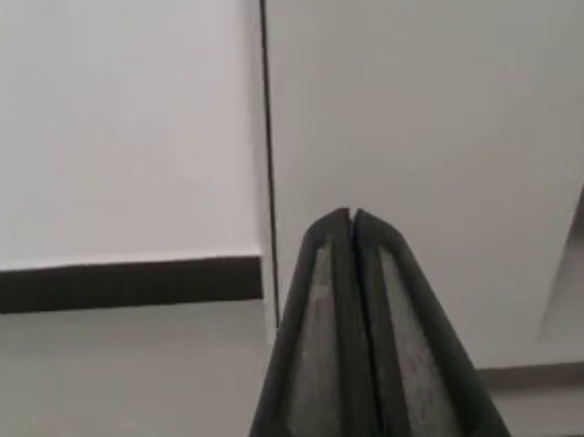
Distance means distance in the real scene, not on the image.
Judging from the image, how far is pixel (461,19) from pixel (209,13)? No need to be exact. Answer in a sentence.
They're about 265 mm apart.

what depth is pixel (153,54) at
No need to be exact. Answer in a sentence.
That's 579 mm.

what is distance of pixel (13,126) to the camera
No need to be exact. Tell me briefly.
603 mm, roughly.

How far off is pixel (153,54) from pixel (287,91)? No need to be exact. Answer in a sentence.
The distance is about 248 mm.

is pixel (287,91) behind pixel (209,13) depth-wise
no

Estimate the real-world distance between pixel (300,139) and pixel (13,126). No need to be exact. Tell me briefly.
Best guess: 334 mm.

